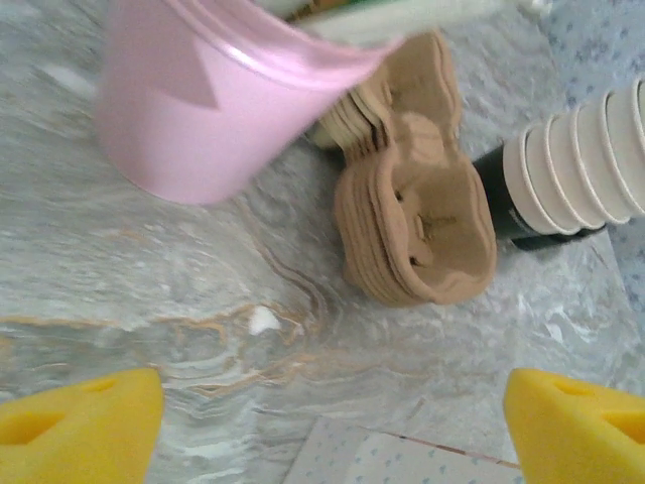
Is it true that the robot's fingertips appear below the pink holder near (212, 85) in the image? Yes
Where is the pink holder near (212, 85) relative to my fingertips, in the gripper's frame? 0.044 m to the left, 0.062 m up, 0.083 m forward
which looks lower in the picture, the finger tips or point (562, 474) Point (562, 474)
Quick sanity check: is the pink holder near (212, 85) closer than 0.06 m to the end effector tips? No
